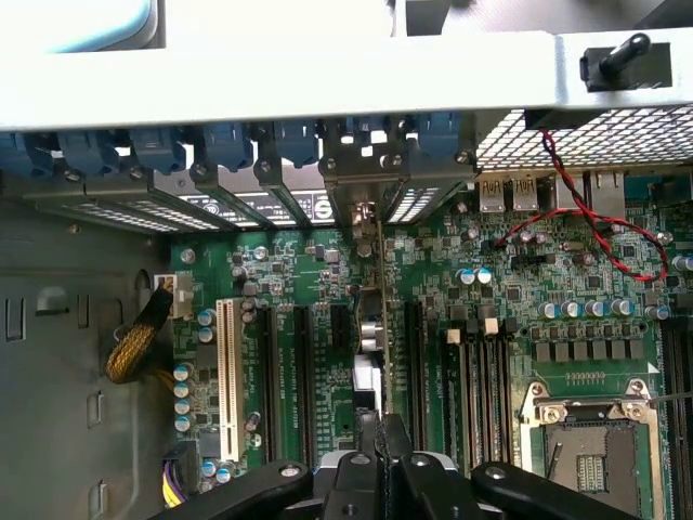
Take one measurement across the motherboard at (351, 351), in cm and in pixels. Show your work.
Actual size ~ 28.1 cm
Endpoints: (174, 351), (679, 351)
Size in the image = 679 - 174 = 505 px
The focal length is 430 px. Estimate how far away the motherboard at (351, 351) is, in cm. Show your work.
Distance from the camera = focal length * actual size / size in the image = 430 * 28.1 / 505 = 23.9 cm
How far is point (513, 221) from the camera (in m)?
0.24
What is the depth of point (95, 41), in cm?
22.9
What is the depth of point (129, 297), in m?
0.21
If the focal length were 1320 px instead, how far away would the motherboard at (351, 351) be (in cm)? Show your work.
Distance from the camera = focal length * actual size / size in the image = 1320 * 28.1 / 505 = 73.4 cm
